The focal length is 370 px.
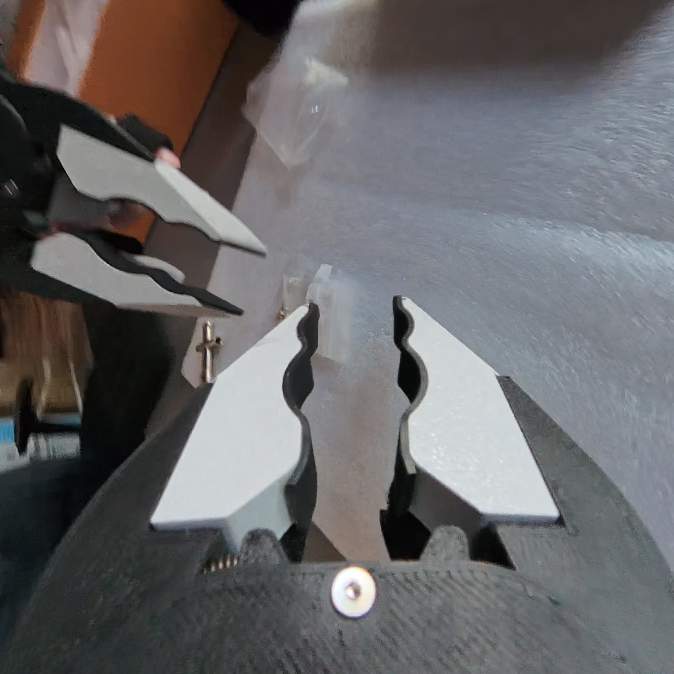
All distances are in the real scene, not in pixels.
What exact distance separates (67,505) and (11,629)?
0.446ft

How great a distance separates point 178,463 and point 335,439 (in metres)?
0.123

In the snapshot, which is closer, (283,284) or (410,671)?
(410,671)

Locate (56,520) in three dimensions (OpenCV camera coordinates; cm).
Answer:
(-36.1, 23.8, 50.1)

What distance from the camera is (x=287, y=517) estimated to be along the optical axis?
7.3 cm

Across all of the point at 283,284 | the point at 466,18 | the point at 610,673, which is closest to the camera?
the point at 610,673

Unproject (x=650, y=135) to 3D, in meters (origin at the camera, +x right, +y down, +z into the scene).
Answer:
(0.102, -0.065, 0.113)

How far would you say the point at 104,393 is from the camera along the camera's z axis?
37.6cm

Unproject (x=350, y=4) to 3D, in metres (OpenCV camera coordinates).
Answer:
(0.009, -0.196, 0.216)

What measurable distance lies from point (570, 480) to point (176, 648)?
0.068 meters

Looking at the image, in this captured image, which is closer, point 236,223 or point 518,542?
point 518,542

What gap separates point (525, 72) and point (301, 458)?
6.65 inches

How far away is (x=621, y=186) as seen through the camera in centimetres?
11.7

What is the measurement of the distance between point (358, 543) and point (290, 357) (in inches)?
4.65

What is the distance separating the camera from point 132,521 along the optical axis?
6.5 centimetres

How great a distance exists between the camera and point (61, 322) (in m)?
3.529

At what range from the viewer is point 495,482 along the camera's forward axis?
0.067 metres

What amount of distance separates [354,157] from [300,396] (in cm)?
15.3

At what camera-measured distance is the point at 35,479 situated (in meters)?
0.536

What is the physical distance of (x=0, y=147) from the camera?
175 mm

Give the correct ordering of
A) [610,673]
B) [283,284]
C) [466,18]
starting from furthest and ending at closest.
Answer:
[283,284]
[466,18]
[610,673]

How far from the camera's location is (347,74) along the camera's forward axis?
0.700 ft

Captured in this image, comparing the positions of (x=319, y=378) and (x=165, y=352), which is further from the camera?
(x=165, y=352)
